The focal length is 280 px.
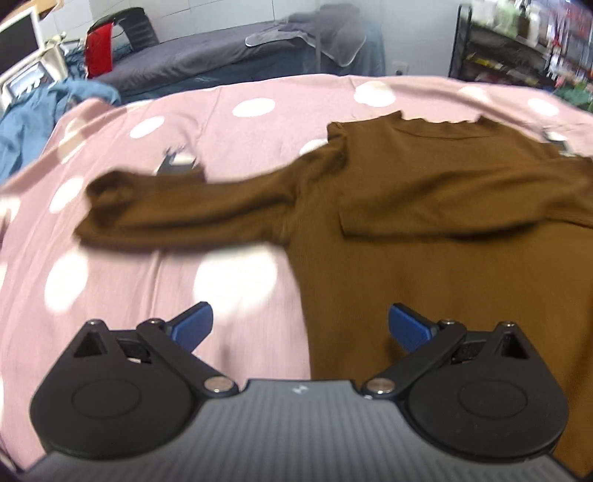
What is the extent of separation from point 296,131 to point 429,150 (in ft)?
0.546

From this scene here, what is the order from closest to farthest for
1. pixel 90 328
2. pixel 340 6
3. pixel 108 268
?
pixel 90 328 < pixel 108 268 < pixel 340 6

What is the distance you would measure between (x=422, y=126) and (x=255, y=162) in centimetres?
22.0

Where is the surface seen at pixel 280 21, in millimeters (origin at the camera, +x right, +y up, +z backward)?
(-65, 741, -724)

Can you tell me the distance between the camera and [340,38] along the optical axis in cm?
65.4

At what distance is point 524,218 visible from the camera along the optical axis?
0.634 ft

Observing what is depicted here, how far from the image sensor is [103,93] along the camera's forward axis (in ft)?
1.663

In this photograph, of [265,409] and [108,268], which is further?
[108,268]

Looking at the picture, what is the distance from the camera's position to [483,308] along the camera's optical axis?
16.2cm

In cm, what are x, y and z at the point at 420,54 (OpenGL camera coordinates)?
(60.4, 91.6, -105.0)

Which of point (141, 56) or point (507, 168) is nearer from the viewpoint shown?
point (507, 168)

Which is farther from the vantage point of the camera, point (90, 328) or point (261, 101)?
point (261, 101)

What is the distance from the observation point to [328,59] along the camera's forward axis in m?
0.689

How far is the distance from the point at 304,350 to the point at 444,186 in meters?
0.197

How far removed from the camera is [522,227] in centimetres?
19.8

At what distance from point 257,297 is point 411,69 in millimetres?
1440

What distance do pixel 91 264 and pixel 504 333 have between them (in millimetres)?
310

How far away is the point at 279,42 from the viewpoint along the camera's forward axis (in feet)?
2.139

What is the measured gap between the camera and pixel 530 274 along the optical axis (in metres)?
0.170

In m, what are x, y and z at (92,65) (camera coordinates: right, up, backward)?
(-1.139, 0.956, -0.965)

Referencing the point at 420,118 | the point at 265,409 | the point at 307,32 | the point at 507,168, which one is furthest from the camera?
the point at 307,32

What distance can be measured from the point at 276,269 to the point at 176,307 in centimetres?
8.1

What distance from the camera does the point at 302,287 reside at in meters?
0.181
